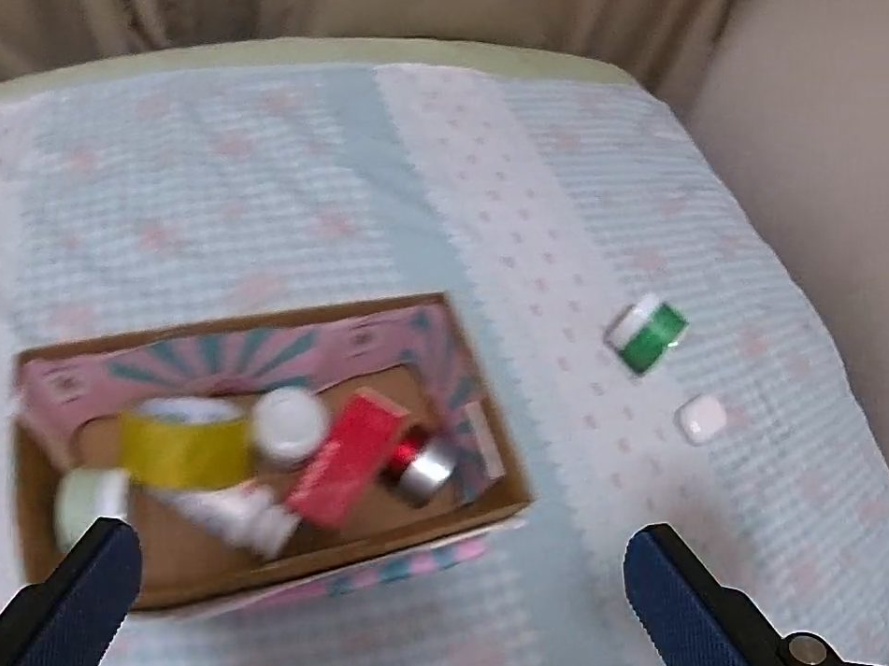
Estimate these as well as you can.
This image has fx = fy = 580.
If the cardboard box at (x=76, y=387) were picked up and set down at the white bottle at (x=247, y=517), it would have traveled across the image to the right.
To place the white cap at (x=289, y=420) at the cardboard box at (x=76, y=387), the robot would have to move it horizontally to the left in the image.
Centring the yellow tape roll horizontally in the photo means moving it to the right.
